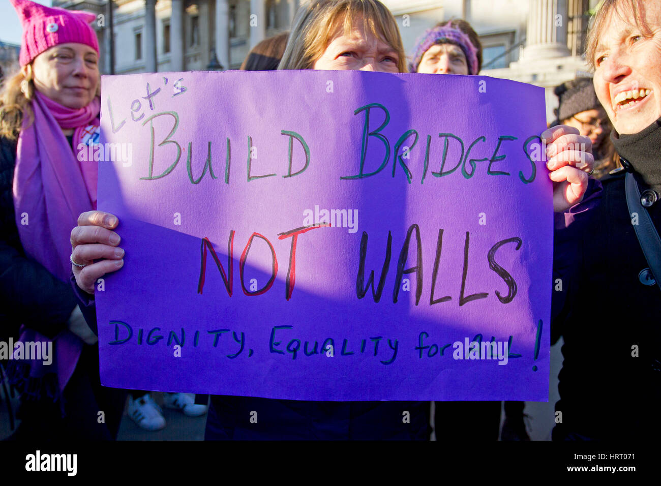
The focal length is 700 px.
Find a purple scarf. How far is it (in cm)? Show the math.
Pixel: (52, 219)
Endpoints: (39, 397), (57, 103)
Apparent size = sqrt((57 - 39)**2 + (397 - 103)**2) = 295 px
Actual size ~ 64.4 cm
Depth = focal length * actual size / apparent size = 700 * 64.4 / 295 = 152.8 cm
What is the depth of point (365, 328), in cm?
116.3
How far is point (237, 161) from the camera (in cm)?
116.5
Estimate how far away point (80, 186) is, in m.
1.59
